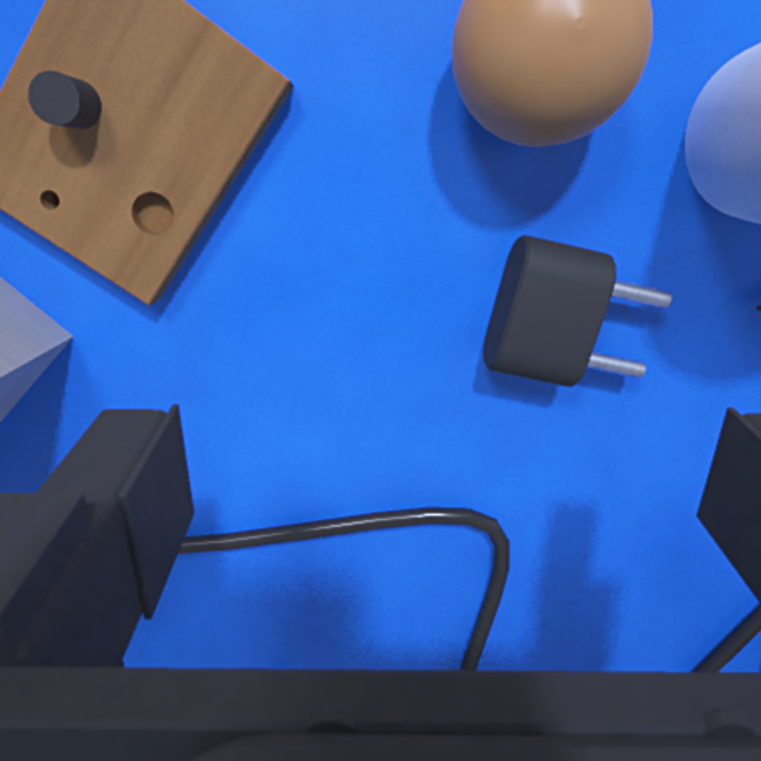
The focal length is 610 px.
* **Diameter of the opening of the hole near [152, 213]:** 10 mm
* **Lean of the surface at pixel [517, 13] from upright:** 55 deg
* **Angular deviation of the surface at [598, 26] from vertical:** 81 deg
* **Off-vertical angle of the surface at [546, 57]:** 67 deg
